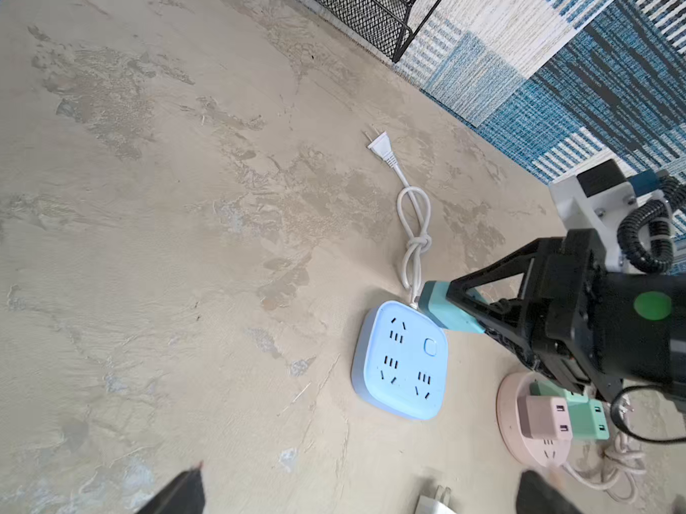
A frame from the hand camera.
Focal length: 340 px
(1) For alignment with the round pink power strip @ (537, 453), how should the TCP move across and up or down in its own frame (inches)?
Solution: It's 8.3 in right and 11.9 in down in the gripper's frame.
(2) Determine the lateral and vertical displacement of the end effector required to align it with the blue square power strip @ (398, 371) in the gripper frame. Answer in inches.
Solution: Shift 1.3 in right and 6.4 in down.
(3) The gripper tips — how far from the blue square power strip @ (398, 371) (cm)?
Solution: That's about 24.8 cm.
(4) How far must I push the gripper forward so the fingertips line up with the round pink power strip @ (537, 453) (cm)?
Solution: Close to 19.9 cm.
